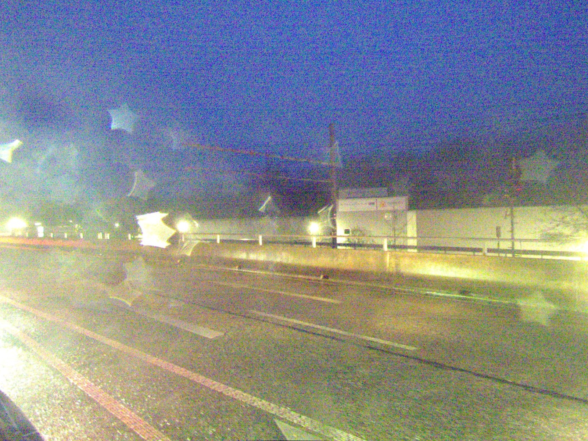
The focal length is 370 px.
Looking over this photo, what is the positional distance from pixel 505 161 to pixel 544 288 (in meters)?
8.63

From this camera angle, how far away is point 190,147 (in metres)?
19.6

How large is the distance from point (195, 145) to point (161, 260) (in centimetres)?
719

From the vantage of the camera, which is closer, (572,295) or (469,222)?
(572,295)

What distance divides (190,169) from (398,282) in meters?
14.2

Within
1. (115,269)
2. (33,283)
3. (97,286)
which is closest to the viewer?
(97,286)

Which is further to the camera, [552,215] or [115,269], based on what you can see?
[552,215]

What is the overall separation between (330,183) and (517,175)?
17129mm

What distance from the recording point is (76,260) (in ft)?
56.2

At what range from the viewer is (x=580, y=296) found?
625 centimetres

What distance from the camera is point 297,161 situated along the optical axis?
26702 mm

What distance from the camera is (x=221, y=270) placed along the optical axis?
41.0 feet

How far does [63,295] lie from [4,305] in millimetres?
1119

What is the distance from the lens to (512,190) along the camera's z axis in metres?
13.8

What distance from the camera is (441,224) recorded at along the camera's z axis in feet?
139

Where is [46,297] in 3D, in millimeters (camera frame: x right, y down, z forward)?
(-5278, 1605, 7800)

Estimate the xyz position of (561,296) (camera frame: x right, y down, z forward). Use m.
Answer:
(4.63, 1.26, 6.38)

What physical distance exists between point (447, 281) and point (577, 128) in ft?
78.4

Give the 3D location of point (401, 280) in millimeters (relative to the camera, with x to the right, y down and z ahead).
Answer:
(2421, 1314, 8319)

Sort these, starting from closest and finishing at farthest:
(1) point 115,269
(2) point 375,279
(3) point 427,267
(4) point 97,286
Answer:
(3) point 427,267
(2) point 375,279
(4) point 97,286
(1) point 115,269

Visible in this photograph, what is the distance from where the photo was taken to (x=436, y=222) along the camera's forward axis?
42.5 metres

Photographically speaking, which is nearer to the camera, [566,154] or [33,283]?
[33,283]

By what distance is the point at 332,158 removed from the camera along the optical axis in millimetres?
29949
